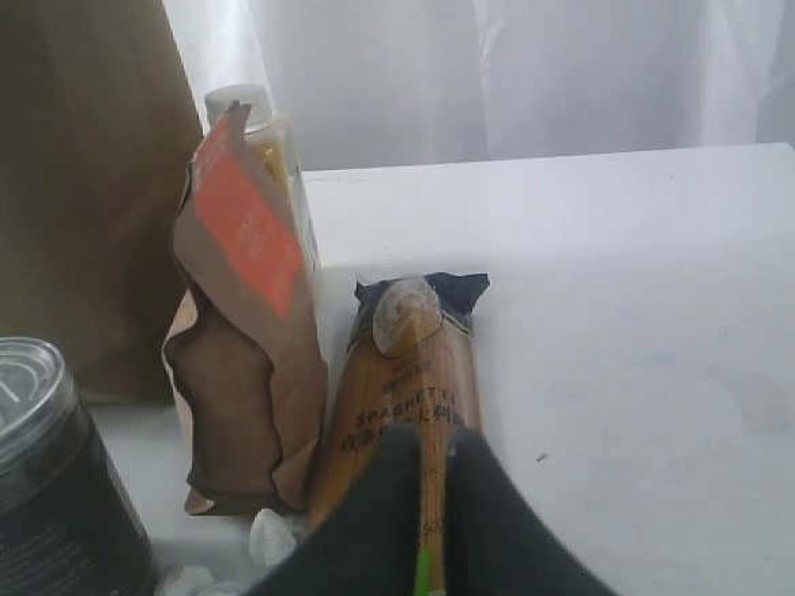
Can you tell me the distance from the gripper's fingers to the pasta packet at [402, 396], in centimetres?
23.7
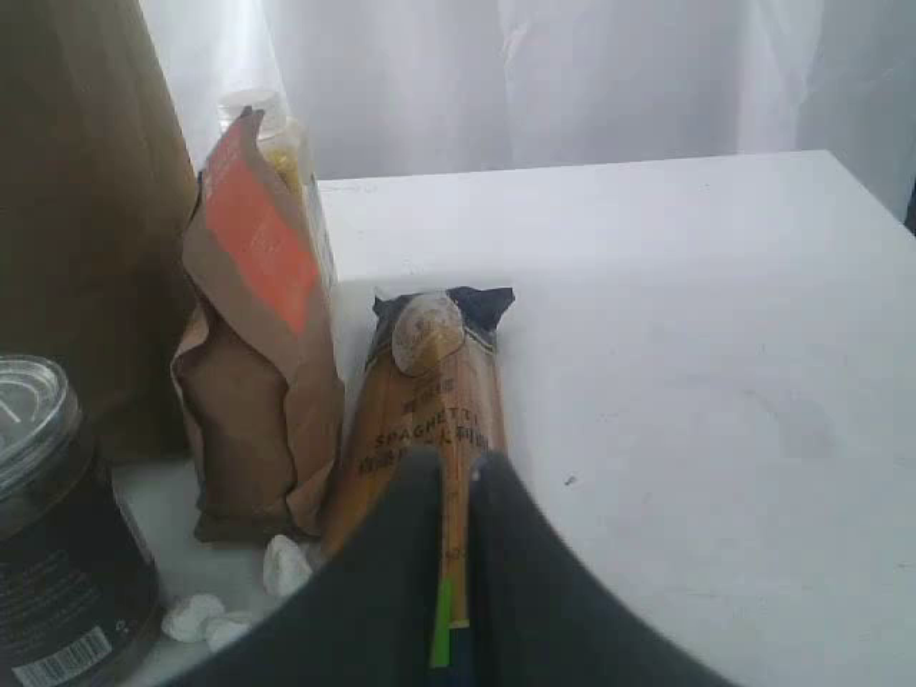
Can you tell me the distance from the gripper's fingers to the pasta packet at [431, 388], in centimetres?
25.1
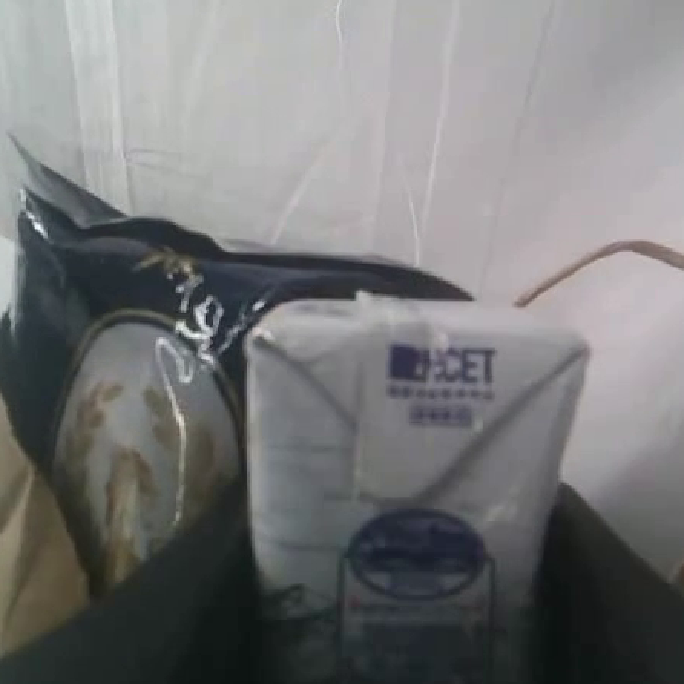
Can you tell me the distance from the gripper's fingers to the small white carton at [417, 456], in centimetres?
4.2
